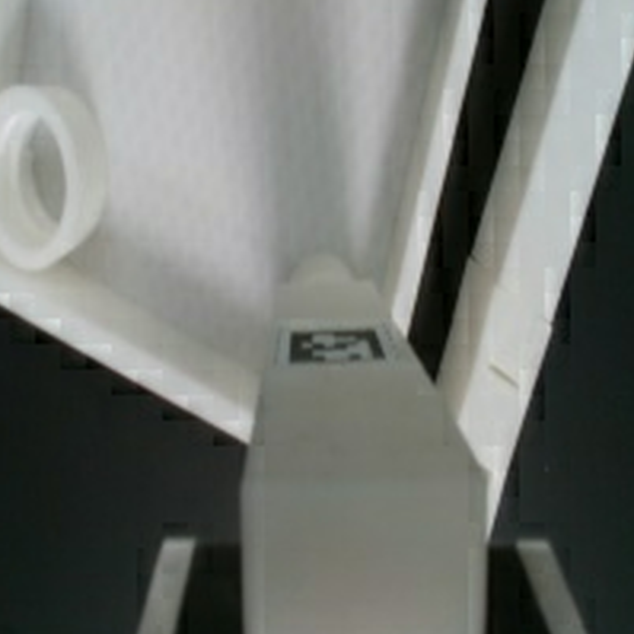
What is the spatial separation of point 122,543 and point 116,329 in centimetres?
5.8

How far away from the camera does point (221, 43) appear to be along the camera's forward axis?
7.18 inches

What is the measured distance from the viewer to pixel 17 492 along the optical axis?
207 mm

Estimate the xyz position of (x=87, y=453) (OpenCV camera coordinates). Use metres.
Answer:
(-0.093, 0.031, 0.205)

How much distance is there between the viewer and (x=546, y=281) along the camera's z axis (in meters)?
0.167

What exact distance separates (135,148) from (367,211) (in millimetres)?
88

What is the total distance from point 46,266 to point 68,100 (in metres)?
0.034

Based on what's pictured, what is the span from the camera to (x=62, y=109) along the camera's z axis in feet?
0.562

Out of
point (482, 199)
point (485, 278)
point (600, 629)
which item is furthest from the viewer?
point (600, 629)

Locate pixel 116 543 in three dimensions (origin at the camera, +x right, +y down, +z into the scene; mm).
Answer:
(-84, 53, 211)

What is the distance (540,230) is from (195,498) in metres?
0.143

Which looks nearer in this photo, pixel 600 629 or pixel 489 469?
pixel 489 469

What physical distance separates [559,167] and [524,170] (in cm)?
1.1

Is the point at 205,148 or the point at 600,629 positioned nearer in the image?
the point at 205,148

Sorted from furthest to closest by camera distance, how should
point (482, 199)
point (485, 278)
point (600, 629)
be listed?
1. point (600, 629)
2. point (482, 199)
3. point (485, 278)

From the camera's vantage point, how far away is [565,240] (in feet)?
0.542

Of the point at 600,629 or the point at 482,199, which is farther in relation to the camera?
the point at 600,629

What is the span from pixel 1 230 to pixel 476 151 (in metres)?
0.172

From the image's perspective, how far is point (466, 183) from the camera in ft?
0.629

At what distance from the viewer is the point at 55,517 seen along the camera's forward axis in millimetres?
209

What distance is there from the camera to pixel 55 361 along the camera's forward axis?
0.199m

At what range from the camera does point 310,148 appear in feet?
0.616

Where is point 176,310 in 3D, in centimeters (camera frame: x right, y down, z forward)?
(-5.4, -0.1, 19.5)
